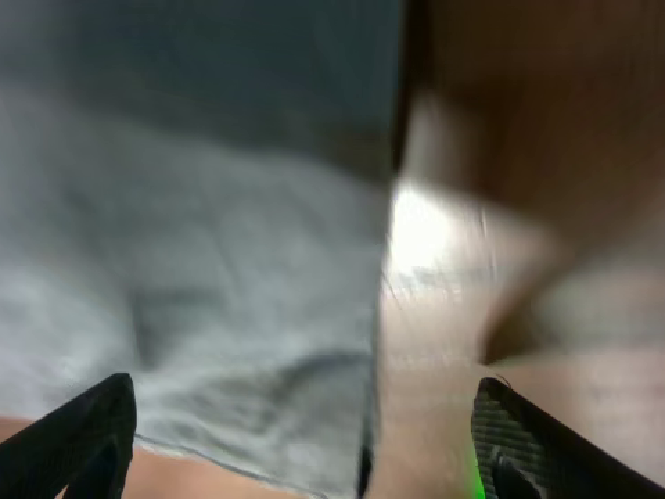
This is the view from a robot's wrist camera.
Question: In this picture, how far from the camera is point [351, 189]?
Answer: Close to 8.3 cm.

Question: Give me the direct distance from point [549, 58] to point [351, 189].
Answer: It comes to 3.6 cm.

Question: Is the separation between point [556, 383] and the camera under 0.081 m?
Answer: No.

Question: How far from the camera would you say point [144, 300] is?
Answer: The camera is 11.5 cm from point [144, 300].

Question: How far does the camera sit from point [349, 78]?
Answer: Estimated at 7.0 cm.

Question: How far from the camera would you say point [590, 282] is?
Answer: Its depth is about 8.5 cm.

